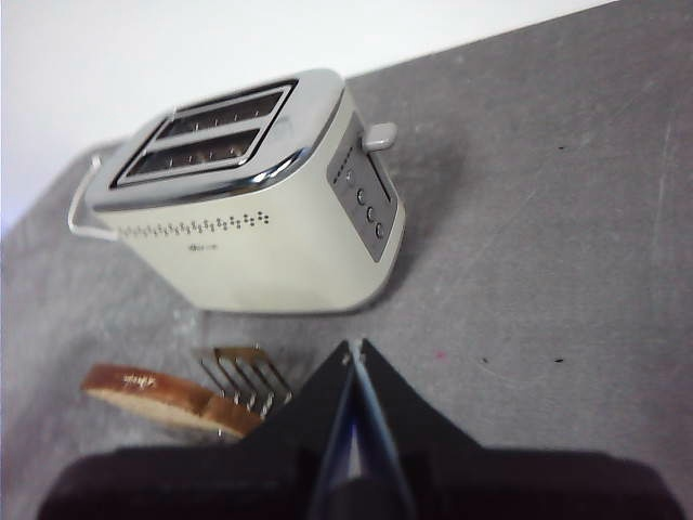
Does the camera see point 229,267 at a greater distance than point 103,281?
no
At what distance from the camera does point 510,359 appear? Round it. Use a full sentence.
Seen from the camera, point 510,359 lies at a depth of 0.37 meters.
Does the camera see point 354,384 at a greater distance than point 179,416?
no
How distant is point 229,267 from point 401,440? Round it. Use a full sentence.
The direct distance between point 401,440 and point 229,267 works out to 0.37 meters.
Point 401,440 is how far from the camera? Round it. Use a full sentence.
Point 401,440 appears at a camera distance of 0.08 meters.
